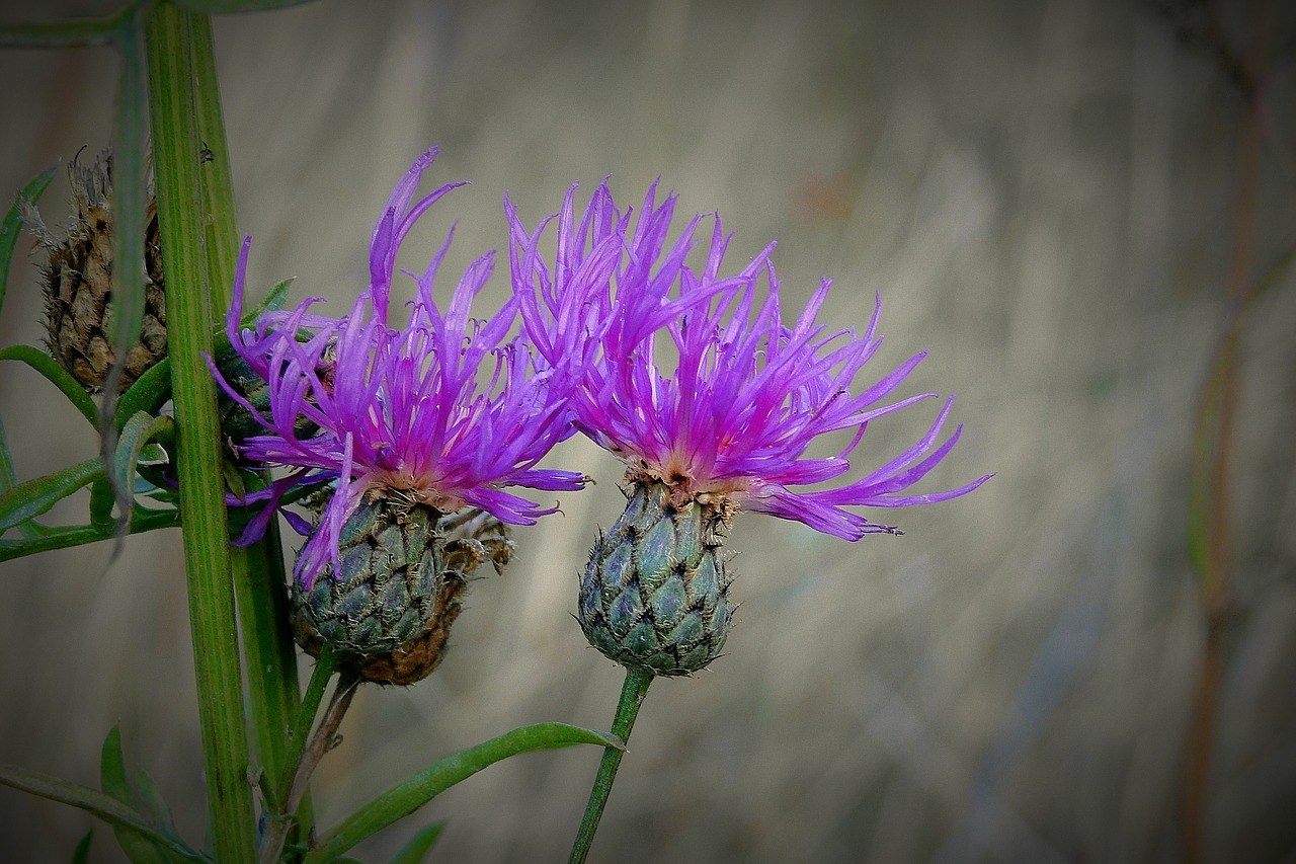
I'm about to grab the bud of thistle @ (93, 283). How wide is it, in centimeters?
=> Roughly 1.2cm.
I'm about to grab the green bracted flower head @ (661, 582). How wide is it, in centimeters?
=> Roughly 1.5cm.
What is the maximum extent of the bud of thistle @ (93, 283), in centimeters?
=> Roughly 2.1cm.
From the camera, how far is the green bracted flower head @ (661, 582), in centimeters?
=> Roughly 13.8cm.
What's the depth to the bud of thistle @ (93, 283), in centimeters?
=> Roughly 12.6cm.
